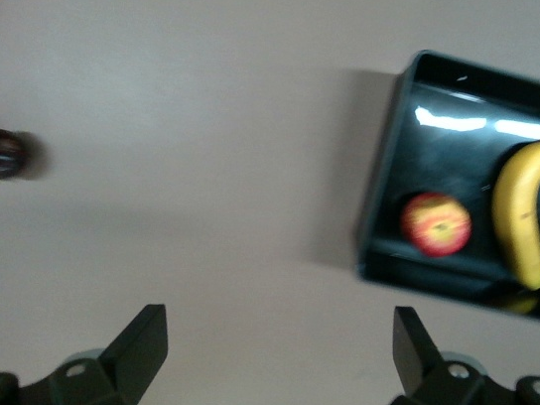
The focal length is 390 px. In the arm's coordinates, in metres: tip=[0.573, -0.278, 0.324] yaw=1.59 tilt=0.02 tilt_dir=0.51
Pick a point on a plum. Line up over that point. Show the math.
Plum: at (1, 152)
Going straight down, the gripper lands at: (293, 203)
Gap right in the image ~ -0.329 m
Gap up in the image ~ 0.074 m
Image right, in the arm's axes = (cos(yaw), sin(yaw)) = (cos(1.59), sin(1.59)) = (-0.019, 1.000)
Image up, in the arm's axes = (-sin(yaw), cos(yaw)) = (-1.000, -0.019)
Move = gap right * image right + gap up * image up = -0.329 * (-0.019, 1.000) + 0.074 * (-1.000, -0.019) = (-0.068, -0.330) m
Goal = tip + move = (0.573, -0.278) + (-0.068, -0.330) = (0.505, -0.608) m
Distance to move = sqrt((-0.068)**2 + (-0.330)**2) = 0.337 m
Already lined up (within 0.02 m)? 0.337 >= 0.02, so no
